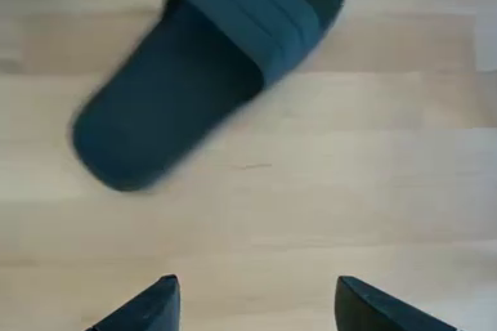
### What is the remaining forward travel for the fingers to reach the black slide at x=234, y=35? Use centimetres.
19.7 cm.

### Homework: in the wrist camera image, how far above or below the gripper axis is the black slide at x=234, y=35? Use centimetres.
7.6 cm up.

